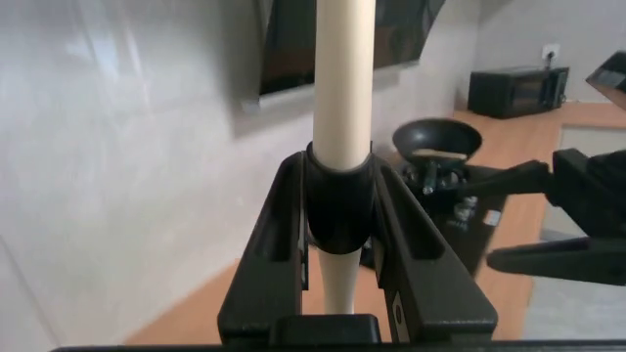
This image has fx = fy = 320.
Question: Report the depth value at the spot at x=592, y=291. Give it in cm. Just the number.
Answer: 137.2

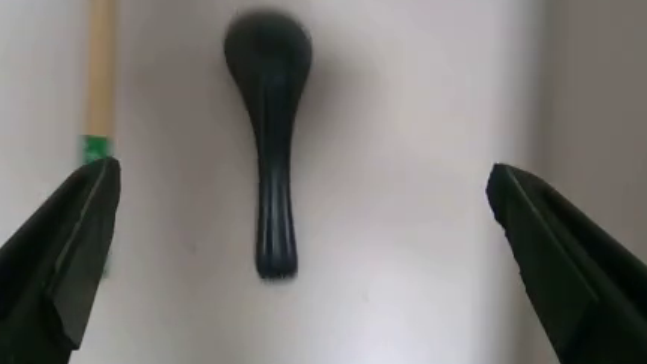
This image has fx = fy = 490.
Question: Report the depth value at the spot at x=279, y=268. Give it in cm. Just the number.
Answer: 25.4

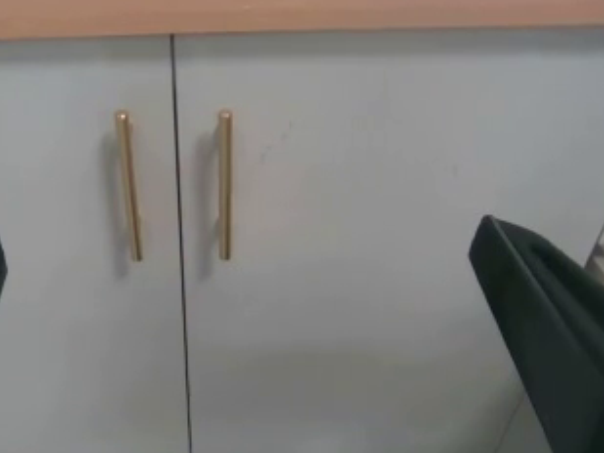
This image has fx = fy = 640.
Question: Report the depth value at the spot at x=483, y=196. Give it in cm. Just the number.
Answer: 62.5

